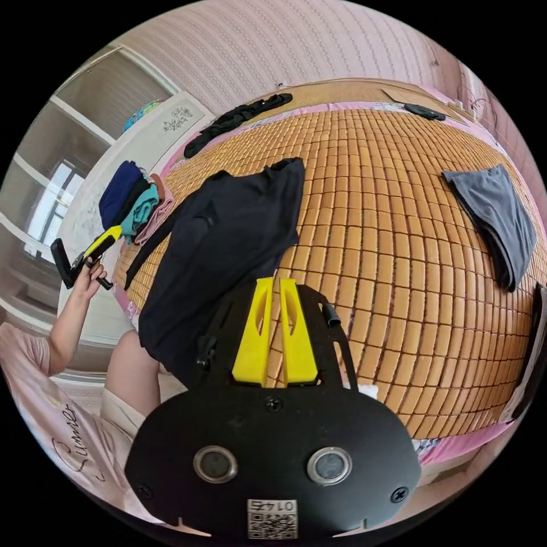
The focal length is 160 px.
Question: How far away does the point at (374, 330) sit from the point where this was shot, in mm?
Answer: approx. 198mm

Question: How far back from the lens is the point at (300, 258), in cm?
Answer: approx. 28.3cm

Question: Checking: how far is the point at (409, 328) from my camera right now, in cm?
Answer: approx. 17.4cm

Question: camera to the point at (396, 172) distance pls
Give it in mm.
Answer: approx. 241mm

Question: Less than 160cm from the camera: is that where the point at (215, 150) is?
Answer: yes

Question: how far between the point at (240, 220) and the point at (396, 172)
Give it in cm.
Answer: approx. 38.4cm

